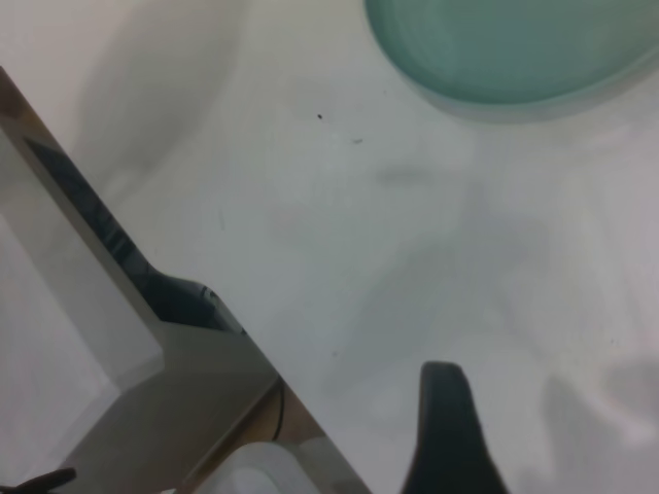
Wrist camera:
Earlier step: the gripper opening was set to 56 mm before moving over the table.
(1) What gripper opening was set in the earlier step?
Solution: 56 mm
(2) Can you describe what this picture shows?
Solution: A pale, slightly marked surface seen from above has a green, rounded plate-like item at the top, a grey and white boxy object at the left, and a blurry dark gripper finger at the bottom.
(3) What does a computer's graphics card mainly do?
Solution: It processes and renders the images that are shown on the screen.
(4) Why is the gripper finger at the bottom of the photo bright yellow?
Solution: It isn't yellow; it's dark grey or black.
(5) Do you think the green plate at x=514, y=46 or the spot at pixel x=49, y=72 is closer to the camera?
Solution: the green plate at x=514, y=46
